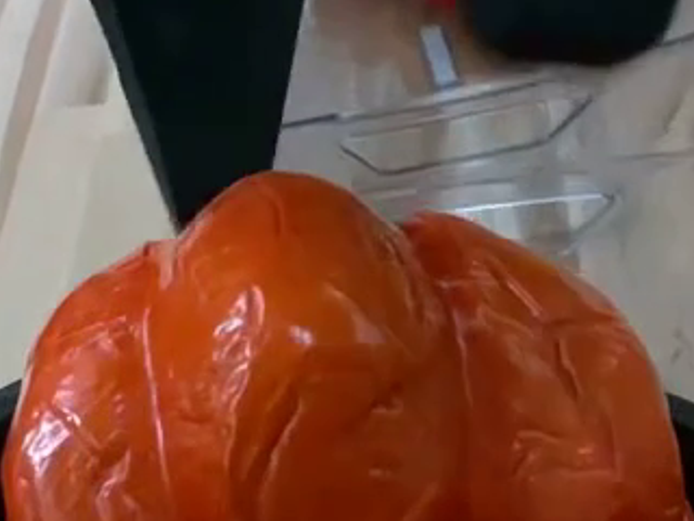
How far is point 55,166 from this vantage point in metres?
0.357

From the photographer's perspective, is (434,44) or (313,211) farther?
(434,44)

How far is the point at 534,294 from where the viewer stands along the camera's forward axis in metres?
0.083

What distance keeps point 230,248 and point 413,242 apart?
0.078ft

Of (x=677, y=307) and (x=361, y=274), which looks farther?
(x=677, y=307)

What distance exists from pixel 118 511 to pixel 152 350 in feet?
0.054

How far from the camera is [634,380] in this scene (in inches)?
3.05

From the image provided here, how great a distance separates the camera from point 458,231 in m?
0.090

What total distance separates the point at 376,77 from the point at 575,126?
98 mm

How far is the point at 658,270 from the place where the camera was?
0.284 metres

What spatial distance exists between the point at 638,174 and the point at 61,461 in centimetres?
28.8

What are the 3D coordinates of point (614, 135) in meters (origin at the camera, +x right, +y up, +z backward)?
(0.115, 0.054, -0.320)

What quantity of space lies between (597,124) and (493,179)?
52 millimetres

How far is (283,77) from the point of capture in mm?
125

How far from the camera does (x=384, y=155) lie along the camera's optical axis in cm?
33.2

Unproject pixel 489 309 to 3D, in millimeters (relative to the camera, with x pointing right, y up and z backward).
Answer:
(15, -5, -79)

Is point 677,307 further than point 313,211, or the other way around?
point 677,307

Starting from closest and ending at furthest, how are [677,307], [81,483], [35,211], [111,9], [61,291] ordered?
[81,483]
[111,9]
[677,307]
[61,291]
[35,211]

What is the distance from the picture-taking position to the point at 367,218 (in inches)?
3.20

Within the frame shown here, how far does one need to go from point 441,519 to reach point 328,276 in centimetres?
2.5

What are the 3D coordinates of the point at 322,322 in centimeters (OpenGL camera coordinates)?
(-0.2, -0.6, -6.6)

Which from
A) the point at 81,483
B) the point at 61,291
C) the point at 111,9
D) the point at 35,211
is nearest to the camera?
the point at 81,483

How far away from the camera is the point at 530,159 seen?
0.319 m
